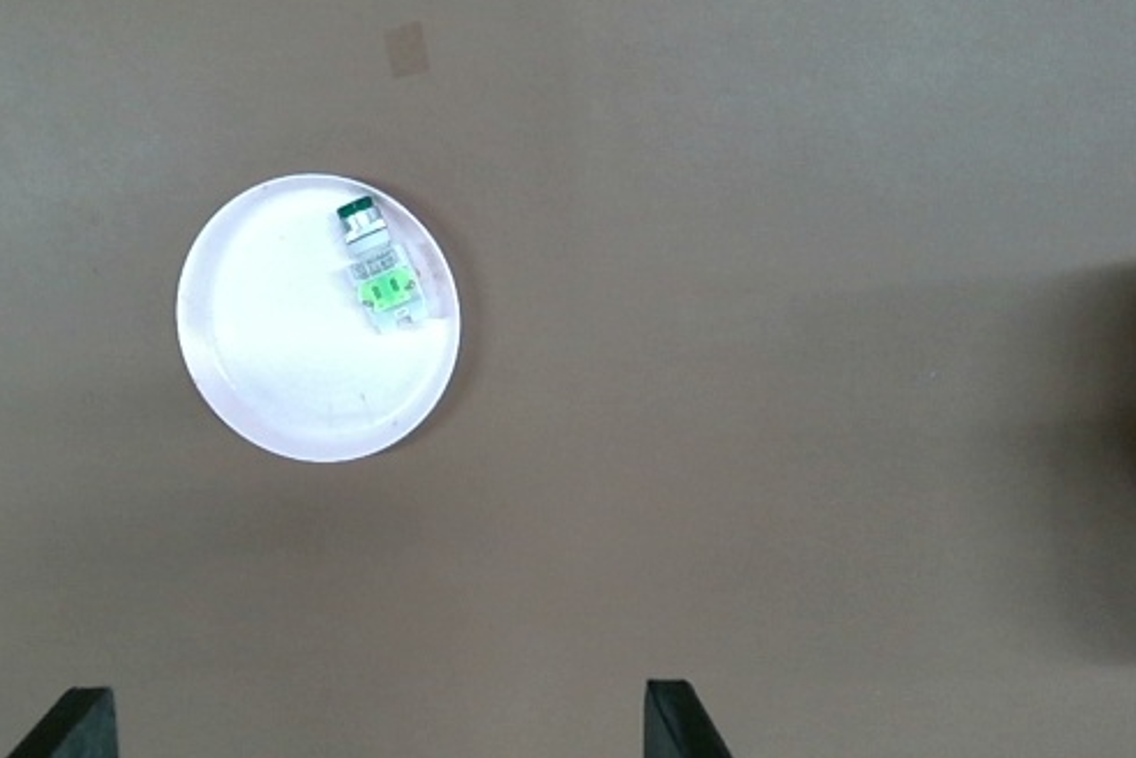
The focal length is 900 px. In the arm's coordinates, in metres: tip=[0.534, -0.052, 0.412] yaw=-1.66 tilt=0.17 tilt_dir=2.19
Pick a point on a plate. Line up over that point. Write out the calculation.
Plate: pixel (285, 352)
Where the gripper would land: (513, 330)
Gap right in the picture ~ -0.150 m
Gap up in the picture ~ -0.014 m
Picture right, in the arm's axes = (cos(yaw), sin(yaw)) = (cos(-1.66), sin(-1.66)) = (-0.089, -0.996)
Picture up, in the arm's axes = (-sin(yaw), cos(yaw)) = (0.996, -0.089)
Move = gap right * picture right + gap up * picture up = -0.150 * (-0.089, -0.996) + (-0.014) * (0.996, -0.089) = (-0.001, 0.151) m
New position = tip + move = (0.534, -0.052) + (-0.001, 0.151) = (0.533, 0.099) m
Distance to move = sqrt((-0.001)**2 + 0.151**2) = 0.151 m
Lined up before the move (within 0.02 m)? 0.151 >= 0.02, so no
